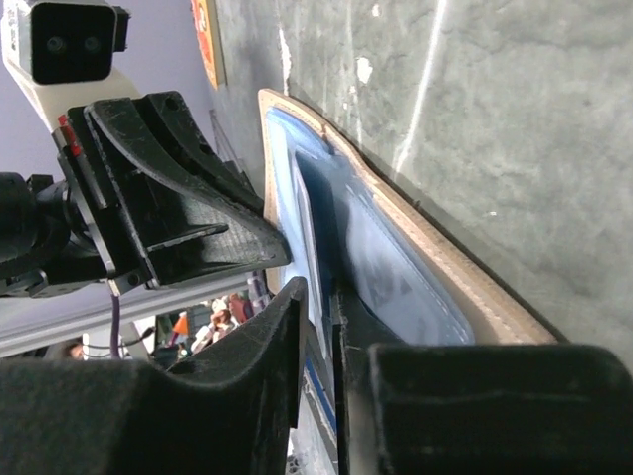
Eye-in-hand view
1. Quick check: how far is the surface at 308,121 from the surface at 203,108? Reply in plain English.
Straight-line distance, the surface at 308,121 to the surface at 203,108: 57.5 cm.
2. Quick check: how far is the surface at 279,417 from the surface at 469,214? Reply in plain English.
Straight-line distance, the surface at 279,417 to the surface at 469,214: 6.2 cm.
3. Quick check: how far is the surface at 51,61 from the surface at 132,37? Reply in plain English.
Straight-line distance, the surface at 51,61 to the surface at 132,37: 44.0 cm.
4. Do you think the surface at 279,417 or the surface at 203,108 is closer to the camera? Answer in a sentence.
Between the surface at 279,417 and the surface at 203,108, the one more in the foreground is the surface at 279,417.
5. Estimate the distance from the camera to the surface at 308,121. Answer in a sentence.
The distance from the camera to the surface at 308,121 is 15.1 cm.
